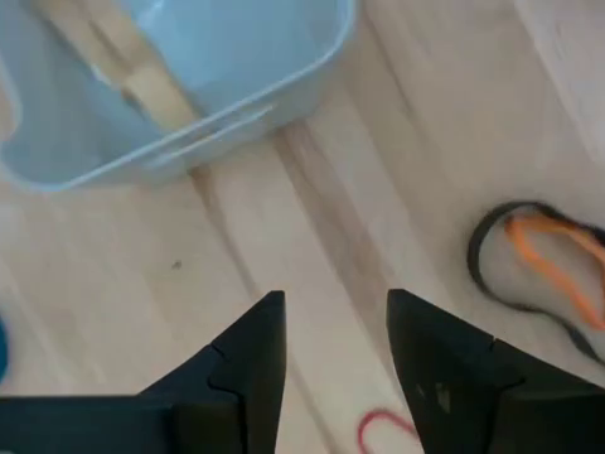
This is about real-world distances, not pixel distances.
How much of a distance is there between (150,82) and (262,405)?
0.160 m

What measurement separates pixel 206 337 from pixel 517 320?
0.160 metres

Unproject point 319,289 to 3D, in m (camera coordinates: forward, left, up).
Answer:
(0.210, -0.009, -0.032)

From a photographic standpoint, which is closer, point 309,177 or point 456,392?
point 456,392

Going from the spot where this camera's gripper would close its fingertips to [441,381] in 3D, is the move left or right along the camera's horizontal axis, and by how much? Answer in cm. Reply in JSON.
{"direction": "right", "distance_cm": 1.7}

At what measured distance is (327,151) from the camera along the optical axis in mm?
210

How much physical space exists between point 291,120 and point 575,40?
0.144m

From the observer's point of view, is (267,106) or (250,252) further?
(250,252)

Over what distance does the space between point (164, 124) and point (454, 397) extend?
16.0cm

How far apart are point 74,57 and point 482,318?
250 millimetres

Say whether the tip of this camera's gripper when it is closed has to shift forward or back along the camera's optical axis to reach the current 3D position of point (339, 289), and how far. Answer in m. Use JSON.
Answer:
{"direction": "forward", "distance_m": 0.100}

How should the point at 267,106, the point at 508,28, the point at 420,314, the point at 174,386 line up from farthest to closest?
1. the point at 508,28
2. the point at 267,106
3. the point at 420,314
4. the point at 174,386

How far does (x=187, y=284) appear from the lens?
0.215 metres

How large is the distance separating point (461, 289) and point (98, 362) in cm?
19.6

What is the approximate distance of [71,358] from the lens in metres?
0.220

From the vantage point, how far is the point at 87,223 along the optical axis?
218 millimetres

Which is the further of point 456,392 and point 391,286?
point 391,286

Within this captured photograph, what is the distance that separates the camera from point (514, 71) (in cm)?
20.3

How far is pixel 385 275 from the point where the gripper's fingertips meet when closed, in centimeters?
10.4

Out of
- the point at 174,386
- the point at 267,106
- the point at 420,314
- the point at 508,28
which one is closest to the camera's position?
the point at 174,386

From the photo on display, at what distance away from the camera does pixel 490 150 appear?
20.4 centimetres

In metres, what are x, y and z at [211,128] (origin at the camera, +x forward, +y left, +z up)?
(0.132, 0.030, 0.032)

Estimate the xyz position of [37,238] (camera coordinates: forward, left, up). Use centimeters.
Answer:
(22.0, 14.6, -0.7)

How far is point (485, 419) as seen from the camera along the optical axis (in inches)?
2.42

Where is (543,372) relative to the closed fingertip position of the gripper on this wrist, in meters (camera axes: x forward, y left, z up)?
(-0.047, -0.029, -0.002)

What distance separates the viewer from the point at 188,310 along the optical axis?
215 millimetres

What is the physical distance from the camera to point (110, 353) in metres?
0.218
